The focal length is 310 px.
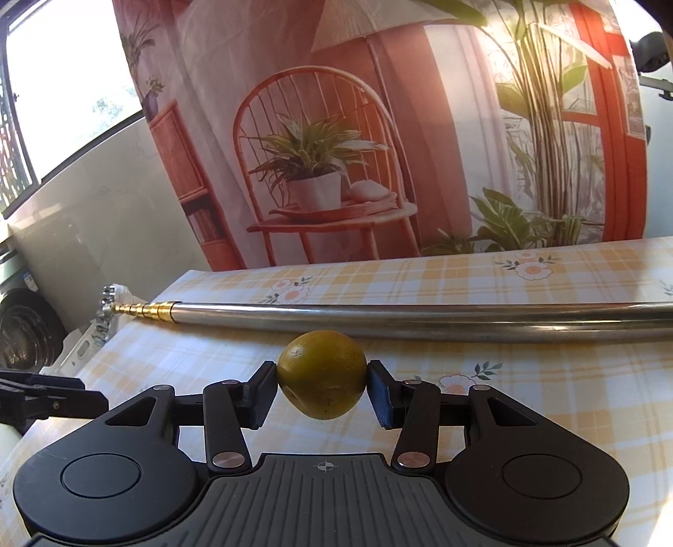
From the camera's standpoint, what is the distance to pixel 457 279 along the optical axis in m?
0.294

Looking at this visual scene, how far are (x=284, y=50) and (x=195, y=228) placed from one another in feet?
2.102

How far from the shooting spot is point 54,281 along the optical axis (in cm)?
107.8

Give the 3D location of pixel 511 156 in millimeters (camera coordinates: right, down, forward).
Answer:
(335, -244, 445)

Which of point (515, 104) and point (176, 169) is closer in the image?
point (515, 104)

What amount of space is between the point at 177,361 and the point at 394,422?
30.0 centimetres

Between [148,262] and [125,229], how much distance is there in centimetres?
17.4

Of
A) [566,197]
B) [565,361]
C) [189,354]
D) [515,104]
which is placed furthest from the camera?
[566,197]

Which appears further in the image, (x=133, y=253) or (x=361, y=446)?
(x=133, y=253)

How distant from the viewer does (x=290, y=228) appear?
2.607ft

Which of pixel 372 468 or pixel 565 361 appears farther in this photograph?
pixel 565 361

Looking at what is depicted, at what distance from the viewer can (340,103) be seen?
53.7cm

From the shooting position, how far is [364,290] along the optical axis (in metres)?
0.334

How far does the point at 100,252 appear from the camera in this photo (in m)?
1.110

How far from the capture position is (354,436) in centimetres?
18.6

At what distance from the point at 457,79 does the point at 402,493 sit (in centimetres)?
58.4

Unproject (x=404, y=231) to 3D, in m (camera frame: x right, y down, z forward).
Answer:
(0.176, -0.134, 0.652)

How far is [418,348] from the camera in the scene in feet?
0.757

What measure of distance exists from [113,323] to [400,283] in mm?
588

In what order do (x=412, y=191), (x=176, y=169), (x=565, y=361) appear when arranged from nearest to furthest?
(x=565, y=361)
(x=412, y=191)
(x=176, y=169)

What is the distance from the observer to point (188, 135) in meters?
0.744

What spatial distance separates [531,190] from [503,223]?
0.298ft

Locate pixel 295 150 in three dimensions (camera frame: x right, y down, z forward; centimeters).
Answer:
(-6.1, -32.0, 65.0)
